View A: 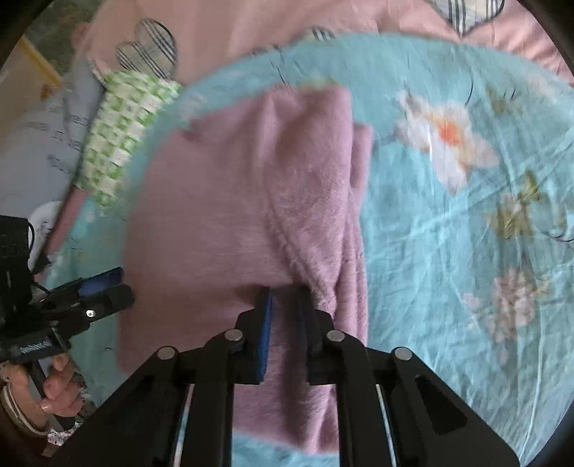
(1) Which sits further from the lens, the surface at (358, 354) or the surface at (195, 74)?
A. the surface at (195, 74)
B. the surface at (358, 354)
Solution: A
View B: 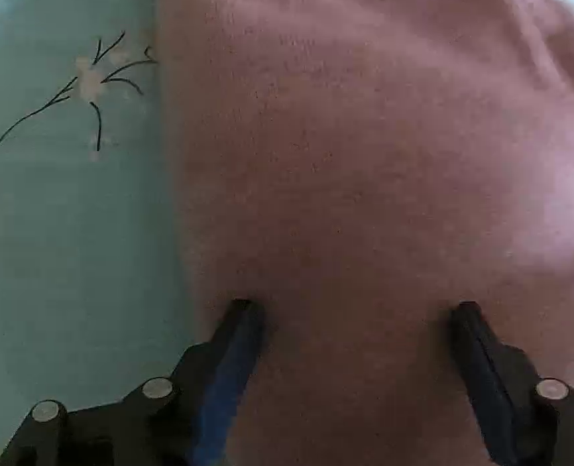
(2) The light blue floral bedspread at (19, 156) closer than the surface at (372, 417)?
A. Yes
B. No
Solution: B
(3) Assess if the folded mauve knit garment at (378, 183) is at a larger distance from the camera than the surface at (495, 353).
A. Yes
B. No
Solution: A
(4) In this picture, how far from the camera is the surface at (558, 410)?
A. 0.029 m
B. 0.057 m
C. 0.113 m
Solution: B
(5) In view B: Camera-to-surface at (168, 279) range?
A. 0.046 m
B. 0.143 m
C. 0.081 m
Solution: B
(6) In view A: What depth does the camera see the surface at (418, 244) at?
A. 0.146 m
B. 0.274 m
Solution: A
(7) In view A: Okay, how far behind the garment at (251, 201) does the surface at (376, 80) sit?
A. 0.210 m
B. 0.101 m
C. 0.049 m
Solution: C
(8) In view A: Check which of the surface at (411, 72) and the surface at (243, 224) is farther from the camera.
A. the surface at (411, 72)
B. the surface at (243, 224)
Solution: A
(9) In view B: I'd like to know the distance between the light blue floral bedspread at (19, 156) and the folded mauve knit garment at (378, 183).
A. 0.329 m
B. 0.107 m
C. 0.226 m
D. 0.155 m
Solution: D
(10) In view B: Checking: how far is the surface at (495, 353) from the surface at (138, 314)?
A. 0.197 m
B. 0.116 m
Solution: B
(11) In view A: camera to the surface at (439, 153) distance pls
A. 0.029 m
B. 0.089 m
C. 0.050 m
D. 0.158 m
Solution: D
